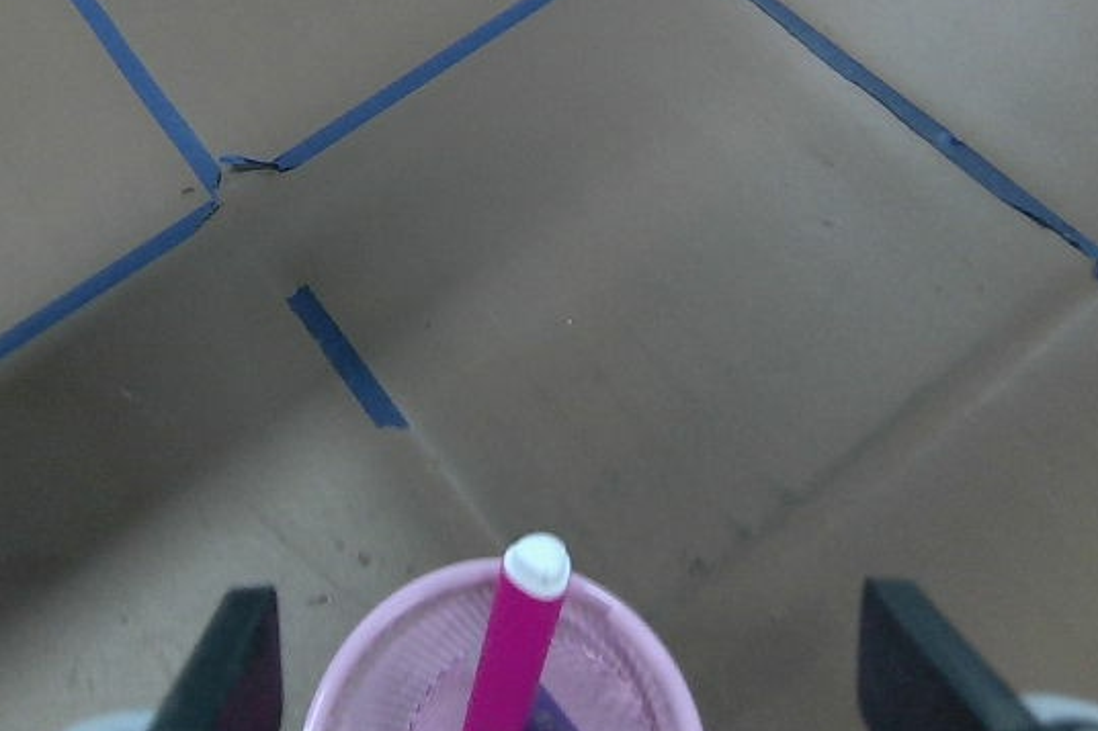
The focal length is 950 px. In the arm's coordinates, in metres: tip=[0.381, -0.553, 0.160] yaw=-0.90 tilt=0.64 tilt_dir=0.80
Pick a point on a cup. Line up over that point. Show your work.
Cup: at (388, 672)
Spot straight below the gripper: (581, 681)
Gap right in the image ~ -0.047 m
Gap up in the image ~ 0.002 m
Image right, in the arm's axes = (cos(yaw), sin(yaw)) = (cos(-0.90), sin(-0.90)) = (0.622, -0.783)
Image up, in the arm's axes = (-sin(yaw), cos(yaw)) = (0.783, 0.622)
Move = gap right * image right + gap up * image up = -0.047 * (0.622, -0.783) + 0.002 * (0.783, 0.622) = (-0.028, 0.038) m
Target = tip + move = (0.381, -0.553) + (-0.028, 0.038) = (0.353, -0.515) m
Length of the move = sqrt((-0.028)**2 + 0.038**2) = 0.047 m
Lined up to begin with (within 0.02 m)? 0.047 >= 0.02, so no
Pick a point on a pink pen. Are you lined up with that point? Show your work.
Pink pen: at (521, 641)
Spot straight below the gripper: (581, 681)
Gap right in the image ~ -0.012 m
Gap up in the image ~ 0.004 m
Image right, in the arm's axes = (cos(yaw), sin(yaw)) = (cos(-0.90), sin(-0.90)) = (0.622, -0.783)
Image up, in the arm's axes = (-sin(yaw), cos(yaw)) = (0.783, 0.622)
Move = gap right * image right + gap up * image up = -0.012 * (0.622, -0.783) + 0.004 * (0.783, 0.622) = (-0.004, 0.012) m
Target = tip + move = (0.381, -0.553) + (-0.004, 0.012) = (0.377, -0.541) m
Length of the move = sqrt((-0.004)**2 + 0.012**2) = 0.013 m
Lined up (within 0.02 m)? 0.013 < 0.02, so yes
